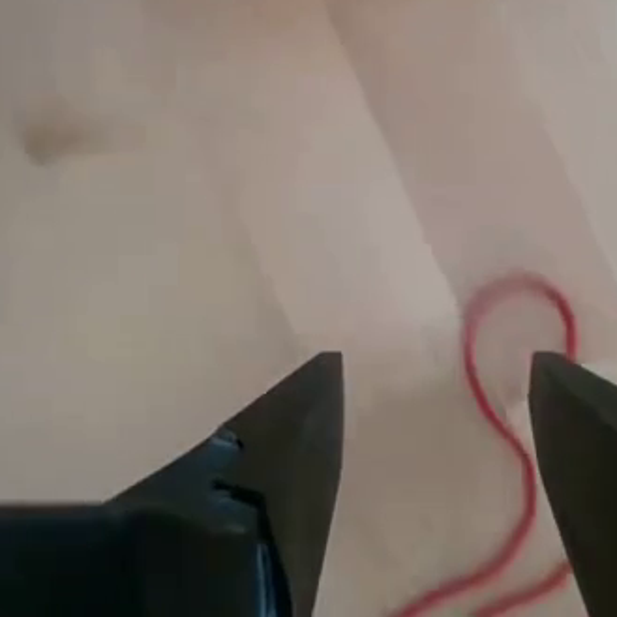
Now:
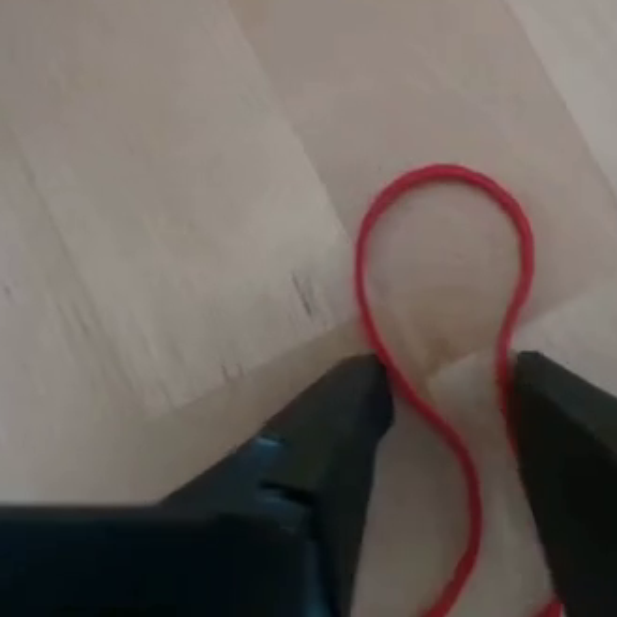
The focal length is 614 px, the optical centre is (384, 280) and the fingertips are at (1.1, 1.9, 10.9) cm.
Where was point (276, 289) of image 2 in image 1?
[416, 347]
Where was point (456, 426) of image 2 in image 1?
[522, 440]
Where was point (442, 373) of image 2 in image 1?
[516, 408]
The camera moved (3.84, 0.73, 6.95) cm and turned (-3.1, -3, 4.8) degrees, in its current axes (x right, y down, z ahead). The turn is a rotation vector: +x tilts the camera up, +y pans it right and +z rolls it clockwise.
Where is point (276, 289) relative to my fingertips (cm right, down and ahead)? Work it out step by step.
Same point in image 1: (416, 347)
Lens distortion: small
Without the rotation = (416, 347) rotated by (3.1, 3, -4.8) degrees = (452, 310)
Parallax in x = 452 − 276 = 176 px
Pixels from centre = 452 − 384 = 68 px
Depth = (focal length × move right − pixels from centre × move ahead) ÷ parallax = (614 × 3.84 − 68 × 6.95) ÷ 176 = (2357.76 − 472.6) ÷ 176 = 1885.16 ÷ 176 = 10.7 cm
Right of the camera = (x − centre x) × depth ÷ focal length = (276 − 384) × 10.7 ÷ 614 = -1.9 cm
Down from the camera = (y − centre y) × depth ÷ focal length = (289 − 280) × 10.7 ÷ 614 = 0.2 cm
Offset = (right, down, depth) − fingertips = (-1.9, 0.2, 10.7) − (1.1, 1.9, 10.9) = (-3.0, -1.7, -0.2) cm
If I closed now, would that point be between the fingertips? maybe
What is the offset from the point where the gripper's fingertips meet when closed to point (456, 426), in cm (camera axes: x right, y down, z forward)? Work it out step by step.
Same point in image 1: (522, 440)
Lens distortion: small
Without the rotation = (522, 440) rotated by (3.1, 3, -4.8) degrees = (566, 394)
Parallax in x = 566 − 456 = 110 px
Pixels from centre = 566 − 384 = 182 px
Depth = (focal length × move right − pixels from centre × move ahead) ÷ parallax = (614 × 3.84 − 182 × 6.95) ÷ 110 = (2357.76 − 1264.9) ÷ 110 = 1092.86 ÷ 110 = 9.9 cm
Right of the camera = (x − centre x) × depth ÷ focal length = (456 − 384) × 9.9 ÷ 614 = 1.2 cm
Down from the camera = (y − centre y) × depth ÷ focal length = (426 − 280) × 9.9 ÷ 614 = 2.4 cm
Offset = (right, down, depth) − fingertips = (1.2, 2.4, 9.9) − (1.1, 1.9, 10.9) = (0.1, 0.5, -1.0) cm
If I closed now, would that point be between the fingertips? yes
